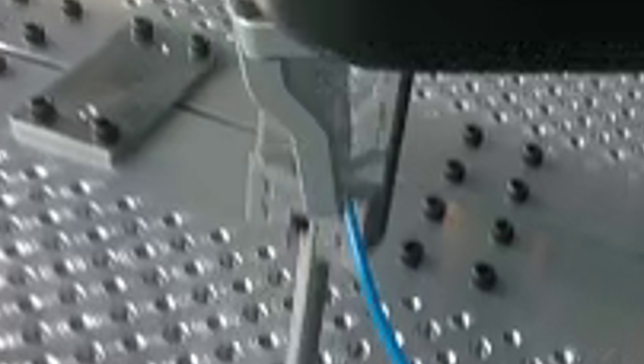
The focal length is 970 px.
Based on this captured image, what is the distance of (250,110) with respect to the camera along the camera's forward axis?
0.453 metres

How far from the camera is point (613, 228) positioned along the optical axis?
0.410 meters

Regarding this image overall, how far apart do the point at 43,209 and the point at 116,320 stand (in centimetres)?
6.6

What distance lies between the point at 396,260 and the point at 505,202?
6.4cm

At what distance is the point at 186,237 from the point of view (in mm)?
385

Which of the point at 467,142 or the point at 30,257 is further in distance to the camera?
the point at 467,142

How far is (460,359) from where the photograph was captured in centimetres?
34.6

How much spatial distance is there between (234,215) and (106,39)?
0.464 ft

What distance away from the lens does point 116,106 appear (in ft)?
1.437

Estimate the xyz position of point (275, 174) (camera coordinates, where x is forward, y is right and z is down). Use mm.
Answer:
(222, -10, -2)

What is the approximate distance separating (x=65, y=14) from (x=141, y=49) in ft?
0.173

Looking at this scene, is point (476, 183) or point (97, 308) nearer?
point (97, 308)

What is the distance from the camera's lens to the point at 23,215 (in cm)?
38.6

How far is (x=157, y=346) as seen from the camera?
342 mm

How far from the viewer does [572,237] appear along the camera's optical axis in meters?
0.403

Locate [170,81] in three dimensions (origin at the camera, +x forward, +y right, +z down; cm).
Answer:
(45.9, -6.9, -4.7)

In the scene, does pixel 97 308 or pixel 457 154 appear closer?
pixel 97 308
